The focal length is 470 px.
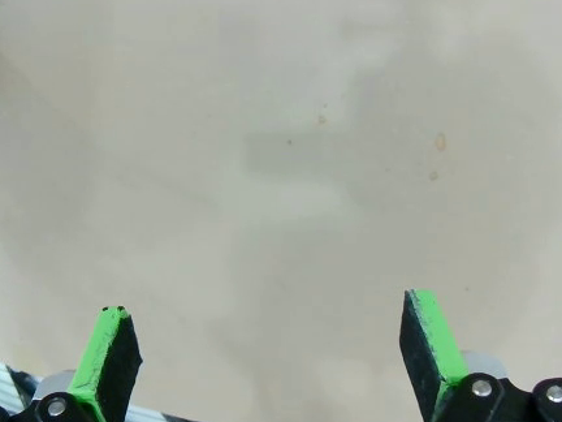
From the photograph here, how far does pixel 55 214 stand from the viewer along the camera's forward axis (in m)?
0.363

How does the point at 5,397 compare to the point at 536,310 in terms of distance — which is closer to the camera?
the point at 536,310

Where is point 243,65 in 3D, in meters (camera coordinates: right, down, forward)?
(-0.024, -0.094, 0.294)

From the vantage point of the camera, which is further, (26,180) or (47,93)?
(26,180)

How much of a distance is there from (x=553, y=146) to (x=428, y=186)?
0.301 ft

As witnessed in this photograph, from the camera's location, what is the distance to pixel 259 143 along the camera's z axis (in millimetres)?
312

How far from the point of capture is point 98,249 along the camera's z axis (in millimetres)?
367

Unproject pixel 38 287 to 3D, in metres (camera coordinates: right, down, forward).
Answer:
(-0.226, 0.073, 0.397)

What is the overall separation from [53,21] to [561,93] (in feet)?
1.182

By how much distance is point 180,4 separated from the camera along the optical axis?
0.286 m

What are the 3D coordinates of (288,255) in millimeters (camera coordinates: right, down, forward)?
(5, 32, 338)

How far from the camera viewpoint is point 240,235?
1.113 ft

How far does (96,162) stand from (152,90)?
0.074 m

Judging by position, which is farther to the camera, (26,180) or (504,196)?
(26,180)

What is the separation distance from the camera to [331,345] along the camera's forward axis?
36.2cm

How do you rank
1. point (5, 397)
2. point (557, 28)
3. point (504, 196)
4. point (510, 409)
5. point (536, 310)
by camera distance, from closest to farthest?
1. point (510, 409)
2. point (557, 28)
3. point (504, 196)
4. point (536, 310)
5. point (5, 397)

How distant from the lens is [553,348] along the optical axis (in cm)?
33.0

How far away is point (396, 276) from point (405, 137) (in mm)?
101

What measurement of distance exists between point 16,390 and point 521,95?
0.795 metres

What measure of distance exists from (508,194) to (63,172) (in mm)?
332

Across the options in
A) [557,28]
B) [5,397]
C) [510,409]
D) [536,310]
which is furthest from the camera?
[5,397]

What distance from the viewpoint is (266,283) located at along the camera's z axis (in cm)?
35.0

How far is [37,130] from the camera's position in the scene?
0.338 meters
